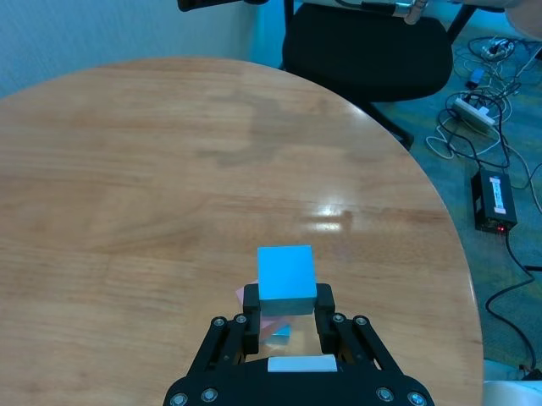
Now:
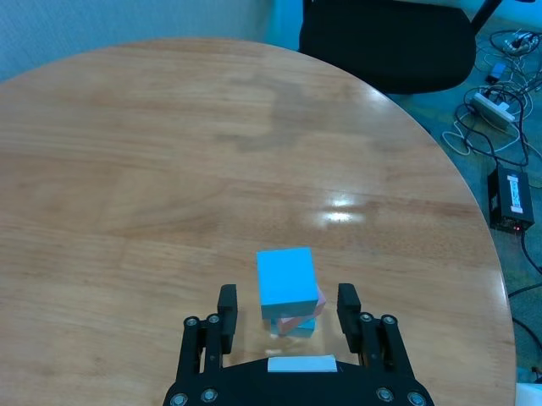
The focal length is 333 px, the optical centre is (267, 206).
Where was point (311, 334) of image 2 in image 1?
[287, 341]
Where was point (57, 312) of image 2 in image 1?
[42, 330]
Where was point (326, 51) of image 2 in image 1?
[308, 62]
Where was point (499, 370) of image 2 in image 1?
[467, 368]
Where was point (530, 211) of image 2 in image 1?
[513, 212]
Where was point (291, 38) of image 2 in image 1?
[275, 52]
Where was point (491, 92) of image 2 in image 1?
[471, 97]
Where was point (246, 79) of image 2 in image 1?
[226, 96]
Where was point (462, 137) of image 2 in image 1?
[445, 141]
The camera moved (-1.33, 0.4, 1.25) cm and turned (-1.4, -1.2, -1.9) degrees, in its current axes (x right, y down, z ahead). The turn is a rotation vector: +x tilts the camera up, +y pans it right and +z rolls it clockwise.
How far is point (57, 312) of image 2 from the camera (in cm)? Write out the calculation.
Match in image 1: (42, 330)
Lens distortion: small
With the camera's turn undone = (42, 330) rotated by (1.4, 1.2, 1.9) degrees = (50, 312)
Shift in x = 50 - 57 = -7 px, too small to triangulate
Depth ≈ 25.3 cm
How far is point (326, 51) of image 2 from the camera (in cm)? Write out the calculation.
Match in image 1: (308, 62)
Lens distortion: small
With the camera's turn undone = (308, 62) rotated by (1.4, 1.2, 1.9) degrees = (321, 53)
Shift in x = 321 - 326 = -5 px, too small to triangulate
Depth ≈ 97.1 cm
